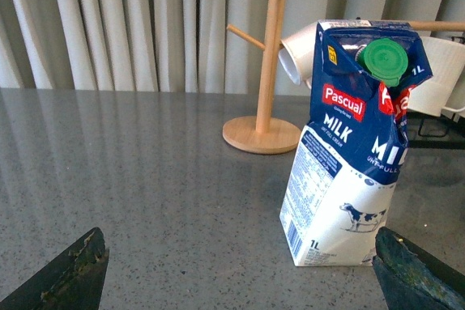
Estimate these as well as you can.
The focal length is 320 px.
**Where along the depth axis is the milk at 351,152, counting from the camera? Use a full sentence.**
Seen from the camera, the milk at 351,152 lies at a depth of 23.1 cm.

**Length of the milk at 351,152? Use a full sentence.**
The object referred to as the milk at 351,152 is roughly 19.8 cm long.

